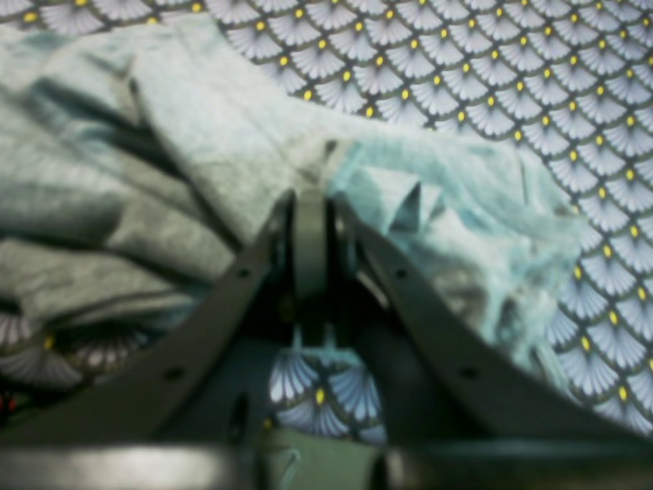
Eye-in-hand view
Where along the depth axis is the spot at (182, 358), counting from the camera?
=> 6.1 centimeters
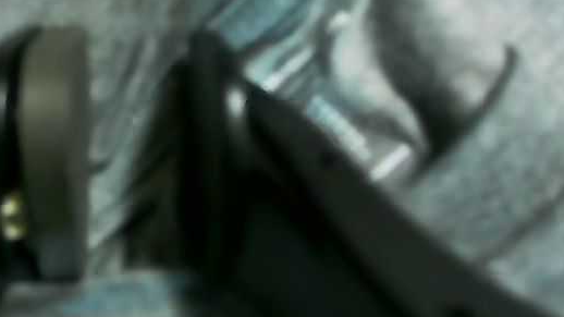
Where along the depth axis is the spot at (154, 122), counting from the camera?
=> 9.9 centimeters
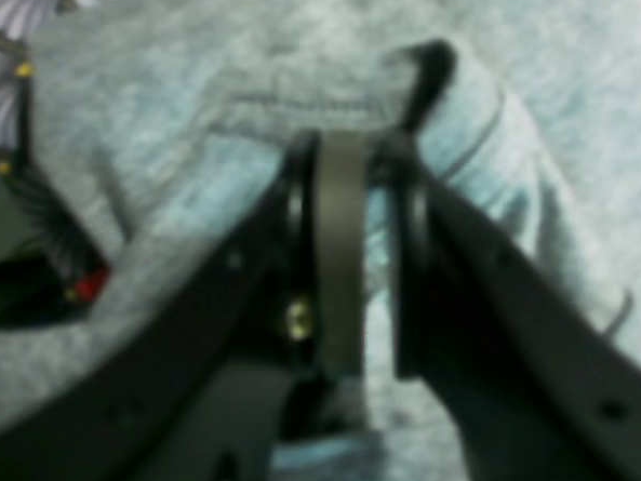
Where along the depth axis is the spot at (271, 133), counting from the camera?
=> 12.6 centimeters
